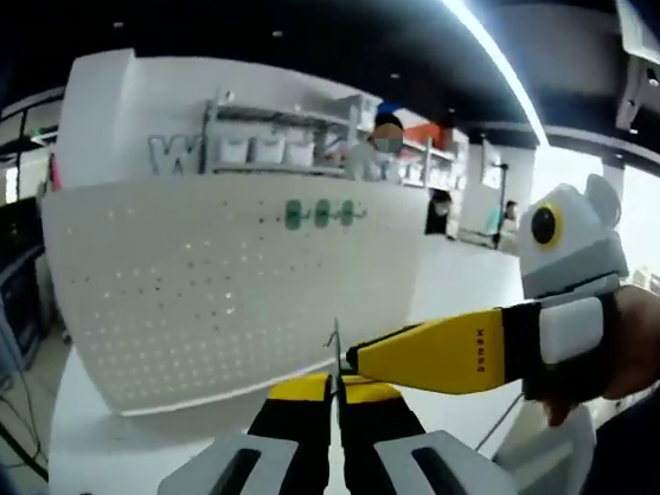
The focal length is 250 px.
Of the point at (226,362) and the point at (391,87), the one nearer the lens is the point at (226,362).
The segment joining the point at (383,98) and the point at (119,282) has a length of 4.0 meters.
Between the point at (119,282) and the point at (295,231), the one that lies farther from the camera is the point at (295,231).
Along the camera's viewing axis, the point at (472,111) is 3.4 meters out.
The range from the camera to the point at (383,98) is 3.3 meters.
The distance from the camera to the point at (471,141) is 4.6 meters.
The distance separating the point at (472,111) and the point at (226,362) is roughly 4.7 meters.
